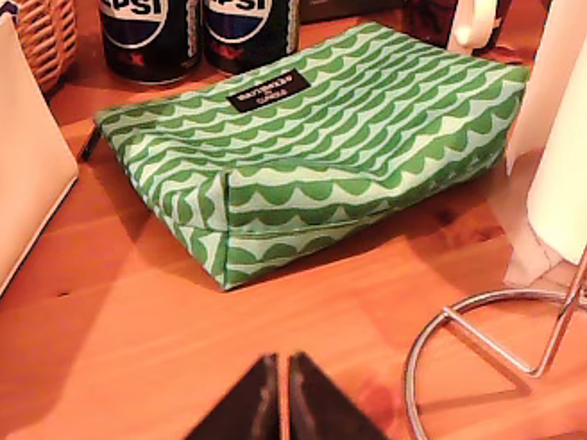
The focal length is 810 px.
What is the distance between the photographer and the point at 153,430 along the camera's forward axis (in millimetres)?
330

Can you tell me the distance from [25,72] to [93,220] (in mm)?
82

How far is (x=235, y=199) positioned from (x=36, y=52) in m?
0.171

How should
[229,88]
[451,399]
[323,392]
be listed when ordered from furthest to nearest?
[229,88], [451,399], [323,392]

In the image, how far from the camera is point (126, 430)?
1.081 ft

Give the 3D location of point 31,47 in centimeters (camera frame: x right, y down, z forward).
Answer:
(-15.0, -9.9, 45.6)

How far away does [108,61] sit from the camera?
530 mm

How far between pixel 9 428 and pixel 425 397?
0.566 ft

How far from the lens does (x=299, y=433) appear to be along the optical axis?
0.108m

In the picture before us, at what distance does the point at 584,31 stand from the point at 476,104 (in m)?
0.081

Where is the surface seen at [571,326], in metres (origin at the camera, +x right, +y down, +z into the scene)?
(0.126, 0.048, 0.376)

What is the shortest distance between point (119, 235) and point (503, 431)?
0.203 meters

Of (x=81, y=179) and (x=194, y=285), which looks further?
(x=81, y=179)

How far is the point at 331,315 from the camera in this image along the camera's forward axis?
37.4cm

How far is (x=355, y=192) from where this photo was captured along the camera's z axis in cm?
39.1

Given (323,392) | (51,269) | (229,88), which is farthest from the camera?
(229,88)

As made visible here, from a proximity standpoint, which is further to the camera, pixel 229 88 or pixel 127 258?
pixel 229 88

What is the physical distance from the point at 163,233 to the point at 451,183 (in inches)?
5.98

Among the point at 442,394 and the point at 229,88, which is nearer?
the point at 442,394

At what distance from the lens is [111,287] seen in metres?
0.382

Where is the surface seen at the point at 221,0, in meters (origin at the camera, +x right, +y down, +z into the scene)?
(-0.046, -0.138, 0.505)

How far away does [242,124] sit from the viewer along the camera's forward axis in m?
0.452

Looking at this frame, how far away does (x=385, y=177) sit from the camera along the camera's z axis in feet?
1.305
